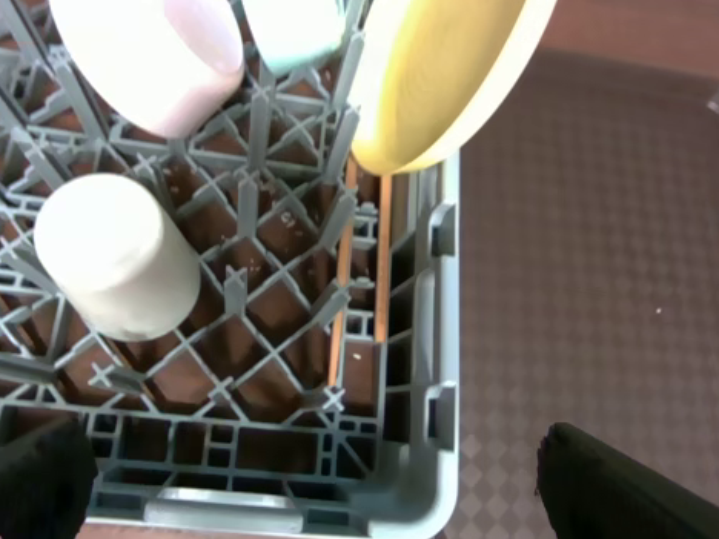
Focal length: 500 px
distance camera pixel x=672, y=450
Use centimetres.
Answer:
Approximately 36.5 centimetres.
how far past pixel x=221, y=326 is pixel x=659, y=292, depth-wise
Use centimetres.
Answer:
Approximately 8.4 centimetres.
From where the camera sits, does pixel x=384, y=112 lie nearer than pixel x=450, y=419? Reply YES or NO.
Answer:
NO.
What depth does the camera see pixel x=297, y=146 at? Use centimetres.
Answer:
Approximately 35.8 centimetres.
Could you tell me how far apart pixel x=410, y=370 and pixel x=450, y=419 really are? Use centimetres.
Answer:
Approximately 4.8 centimetres.
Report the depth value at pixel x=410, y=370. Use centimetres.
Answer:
Approximately 28.4 centimetres.
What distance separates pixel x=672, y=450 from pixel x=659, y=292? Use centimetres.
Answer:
Approximately 11.5 centimetres.
